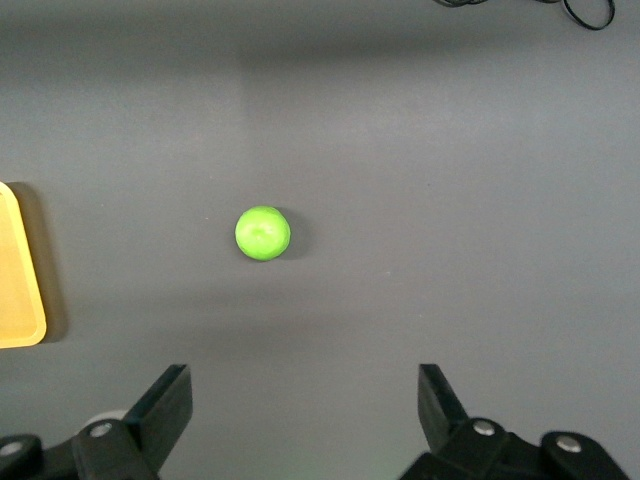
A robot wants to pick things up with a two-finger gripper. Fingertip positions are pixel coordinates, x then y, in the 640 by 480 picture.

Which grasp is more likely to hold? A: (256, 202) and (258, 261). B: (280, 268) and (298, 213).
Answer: A

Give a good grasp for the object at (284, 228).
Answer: [[243, 208], [284, 256]]

